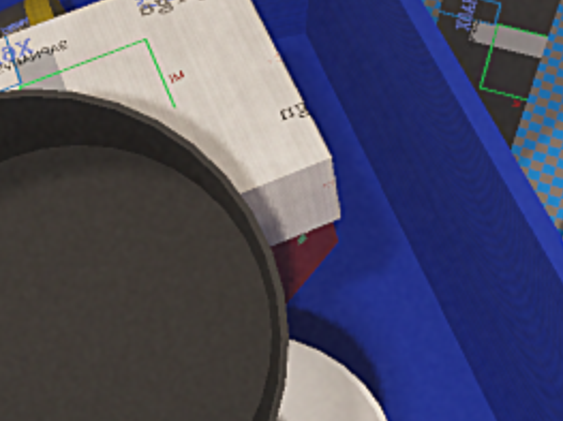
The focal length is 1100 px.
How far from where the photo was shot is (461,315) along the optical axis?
2.360 feet

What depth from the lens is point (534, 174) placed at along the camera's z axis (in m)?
0.83

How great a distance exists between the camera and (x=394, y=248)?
0.78m

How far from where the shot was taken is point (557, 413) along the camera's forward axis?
61.3 cm
